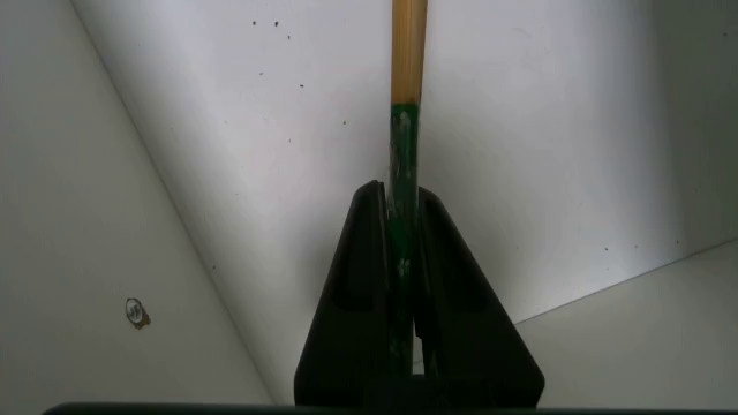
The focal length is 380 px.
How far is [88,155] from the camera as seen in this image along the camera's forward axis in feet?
0.433

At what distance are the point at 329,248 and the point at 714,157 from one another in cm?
21.0

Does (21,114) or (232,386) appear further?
(232,386)

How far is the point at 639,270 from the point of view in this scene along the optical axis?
208 millimetres

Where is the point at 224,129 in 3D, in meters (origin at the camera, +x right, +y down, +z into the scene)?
(-0.067, -0.034, 0.174)

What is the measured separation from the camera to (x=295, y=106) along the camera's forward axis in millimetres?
177

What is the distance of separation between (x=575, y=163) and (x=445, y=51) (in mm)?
89

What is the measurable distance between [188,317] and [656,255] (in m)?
0.240

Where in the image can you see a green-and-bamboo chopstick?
[406,69]

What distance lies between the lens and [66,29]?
0.147 meters

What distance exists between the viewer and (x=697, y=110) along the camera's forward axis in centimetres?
19.5

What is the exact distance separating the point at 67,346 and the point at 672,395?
0.202 metres

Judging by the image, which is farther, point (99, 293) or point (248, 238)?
point (248, 238)

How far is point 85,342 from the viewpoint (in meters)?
0.103

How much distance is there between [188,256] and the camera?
0.569 ft

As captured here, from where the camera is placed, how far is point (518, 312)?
0.205m

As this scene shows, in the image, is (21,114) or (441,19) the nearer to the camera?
(21,114)

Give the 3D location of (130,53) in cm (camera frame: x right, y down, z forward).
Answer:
(-10.4, -6.6, 16.4)
